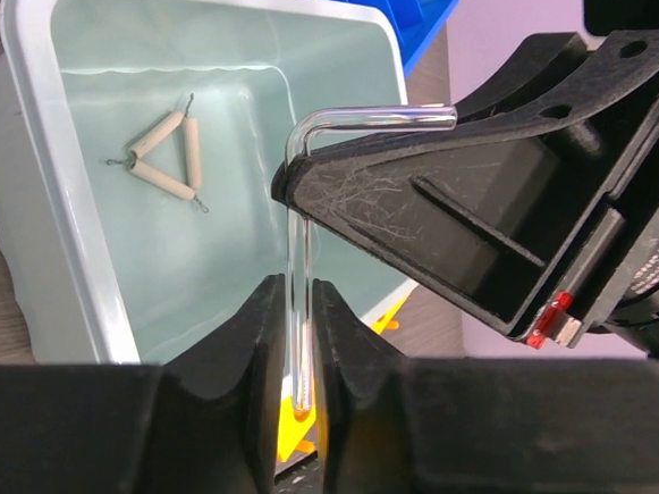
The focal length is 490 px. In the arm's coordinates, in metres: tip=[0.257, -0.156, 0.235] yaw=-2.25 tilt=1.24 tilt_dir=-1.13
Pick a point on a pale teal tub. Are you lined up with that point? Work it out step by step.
Pale teal tub: at (138, 269)
Going straight down, the gripper lands at: (41, 288)
Error right in the image ≈ 0.088 m
Error up in the image ≈ 0.015 m
Image right, in the arm's axes = (cos(yaw), sin(yaw)) = (cos(-2.25), sin(-2.25)) = (-0.628, -0.778)
Image up, in the arm's axes = (-sin(yaw), cos(yaw)) = (0.778, -0.628)
Move = error right × image right + error up × image up = 0.088 × (-0.628, -0.778) + 0.015 × (0.778, -0.628) = (-0.044, -0.078) m
New position = tip + move = (0.257, -0.156) + (-0.044, -0.078) = (0.213, -0.234) m
Length of the move = √((-0.044)² + (-0.078)²) = 0.090 m
Lined up (within 0.02 m)? 0.090 ≥ 0.02, so no
